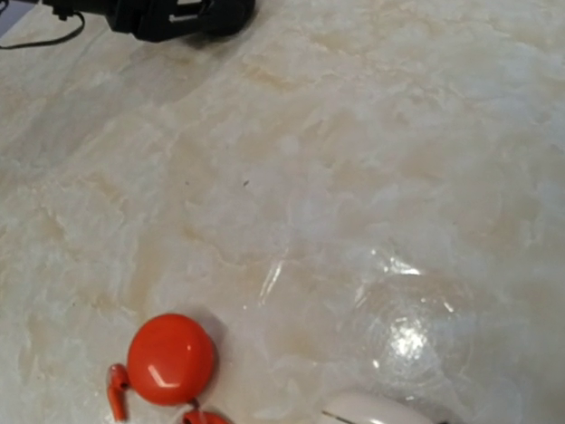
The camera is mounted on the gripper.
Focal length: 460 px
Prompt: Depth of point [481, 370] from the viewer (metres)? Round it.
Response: 0.19 metres

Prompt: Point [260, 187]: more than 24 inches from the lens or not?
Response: no

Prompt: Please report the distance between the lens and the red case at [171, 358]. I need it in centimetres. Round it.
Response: 22 centimetres

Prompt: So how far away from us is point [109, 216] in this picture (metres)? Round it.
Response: 0.32 metres

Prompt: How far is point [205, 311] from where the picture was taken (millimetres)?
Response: 255 millimetres

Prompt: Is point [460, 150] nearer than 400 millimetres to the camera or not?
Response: yes

